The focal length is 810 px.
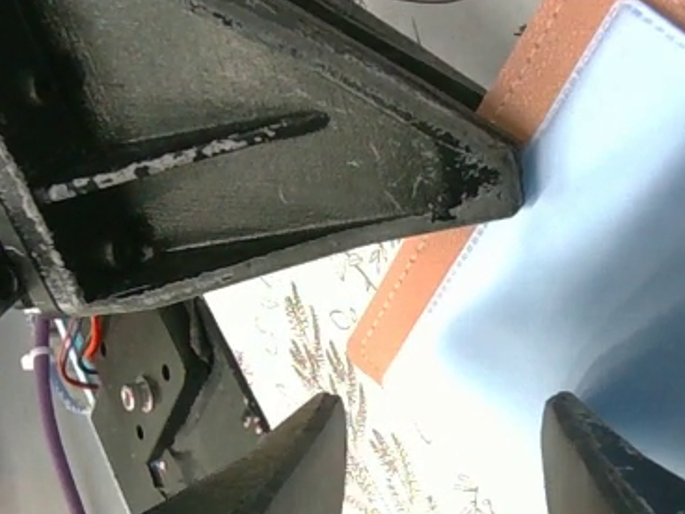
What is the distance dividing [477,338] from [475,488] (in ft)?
0.157

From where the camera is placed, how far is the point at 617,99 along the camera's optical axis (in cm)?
12.5

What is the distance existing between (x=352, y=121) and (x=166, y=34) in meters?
0.032

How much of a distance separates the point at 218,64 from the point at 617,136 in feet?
0.214

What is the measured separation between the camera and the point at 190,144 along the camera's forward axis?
0.139m

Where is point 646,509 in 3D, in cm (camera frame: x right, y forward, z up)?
(3.3, 8.3, -2.8)

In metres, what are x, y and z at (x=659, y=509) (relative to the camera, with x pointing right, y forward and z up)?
(0.035, 0.083, -0.028)

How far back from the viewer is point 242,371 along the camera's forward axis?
10.54 inches

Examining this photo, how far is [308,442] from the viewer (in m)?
0.115

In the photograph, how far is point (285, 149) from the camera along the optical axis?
14.1 centimetres

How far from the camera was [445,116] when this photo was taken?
133 mm

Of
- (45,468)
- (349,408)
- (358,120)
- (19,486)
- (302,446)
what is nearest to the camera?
(302,446)

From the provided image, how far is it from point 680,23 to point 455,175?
0.043m

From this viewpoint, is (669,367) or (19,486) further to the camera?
(19,486)

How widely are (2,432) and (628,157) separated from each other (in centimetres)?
46.7

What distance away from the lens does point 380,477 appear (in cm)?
21.4

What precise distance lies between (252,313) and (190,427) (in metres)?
0.066

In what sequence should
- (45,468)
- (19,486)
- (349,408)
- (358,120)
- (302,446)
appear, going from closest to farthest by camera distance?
1. (302,446)
2. (358,120)
3. (349,408)
4. (45,468)
5. (19,486)

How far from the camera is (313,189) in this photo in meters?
0.143

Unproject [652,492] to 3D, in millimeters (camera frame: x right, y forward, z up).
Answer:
(36, 88, -27)

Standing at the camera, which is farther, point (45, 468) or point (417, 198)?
point (45, 468)

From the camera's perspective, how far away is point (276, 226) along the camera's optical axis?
14.8 centimetres
